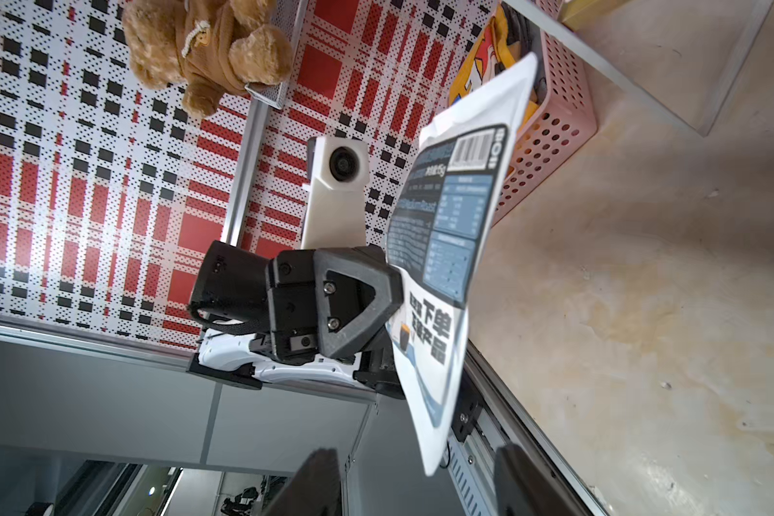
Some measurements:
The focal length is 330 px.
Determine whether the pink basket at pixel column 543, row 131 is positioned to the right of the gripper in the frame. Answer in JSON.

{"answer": true}

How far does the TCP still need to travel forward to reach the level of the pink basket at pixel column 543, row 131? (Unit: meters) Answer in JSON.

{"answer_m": 0.353}

